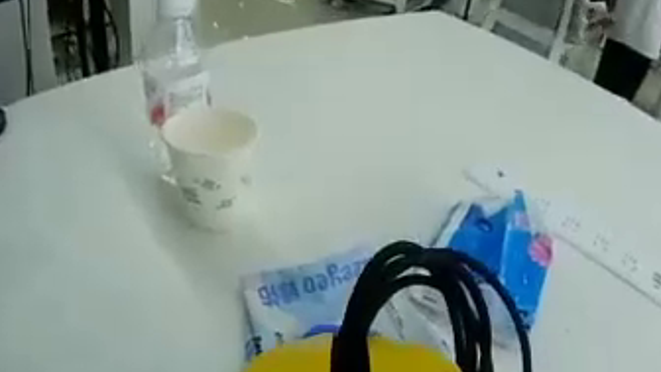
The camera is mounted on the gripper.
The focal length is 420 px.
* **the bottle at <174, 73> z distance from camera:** 30.7 centimetres.
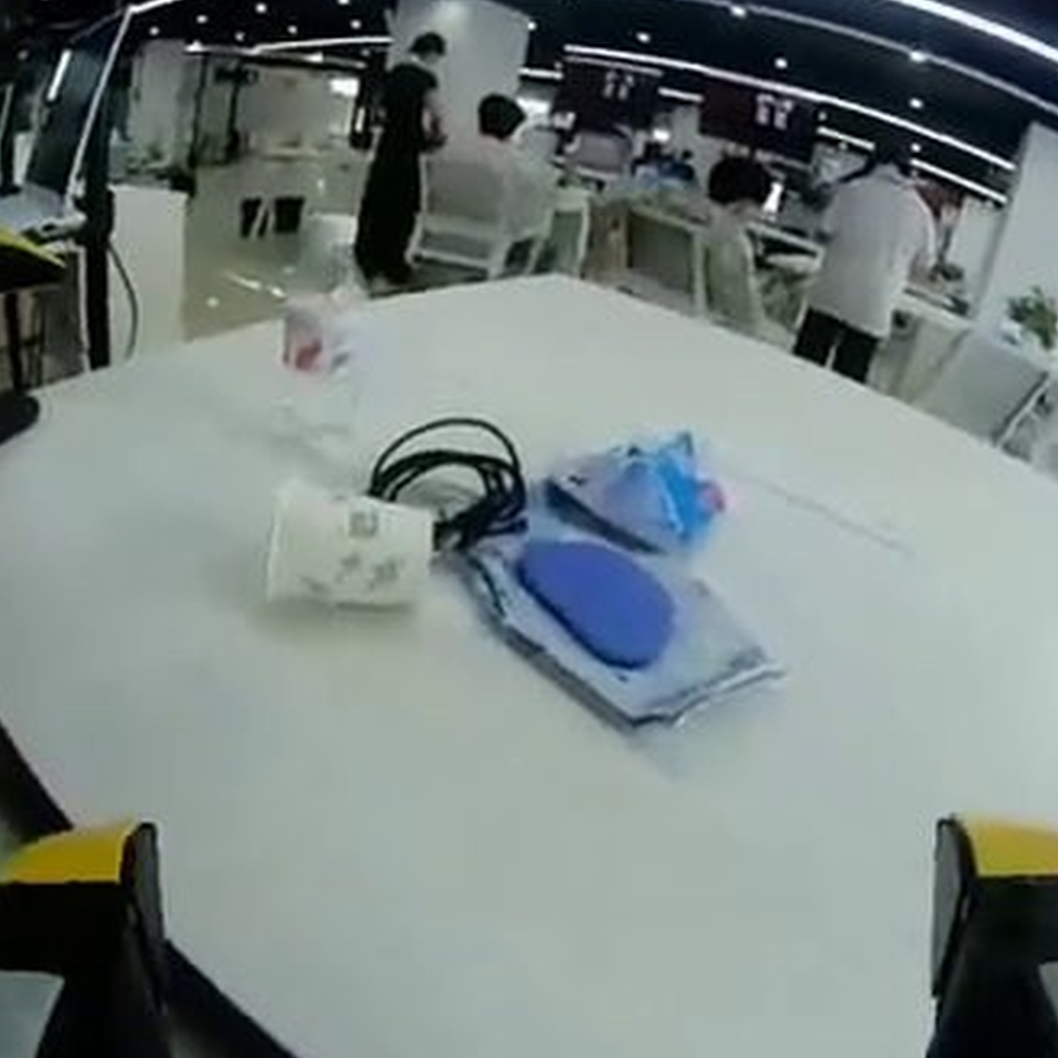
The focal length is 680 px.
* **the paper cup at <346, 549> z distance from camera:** 33.5 centimetres.
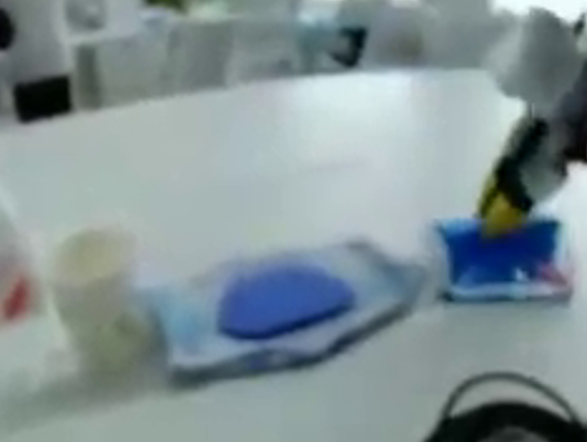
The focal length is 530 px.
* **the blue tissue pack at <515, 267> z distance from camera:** 43.1 centimetres.
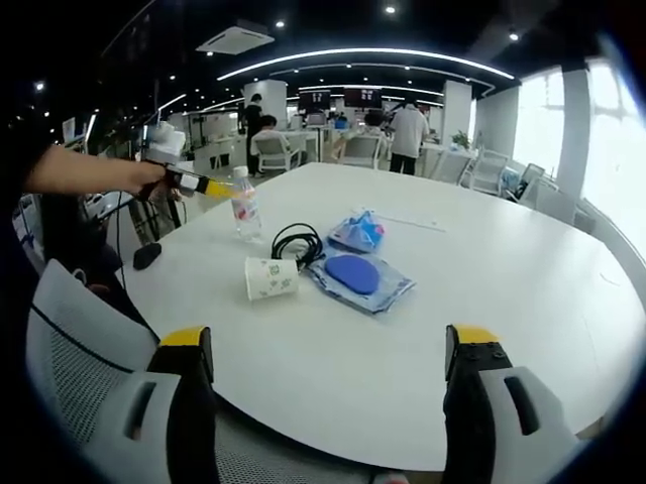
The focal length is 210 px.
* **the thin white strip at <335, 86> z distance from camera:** 516.5 centimetres.
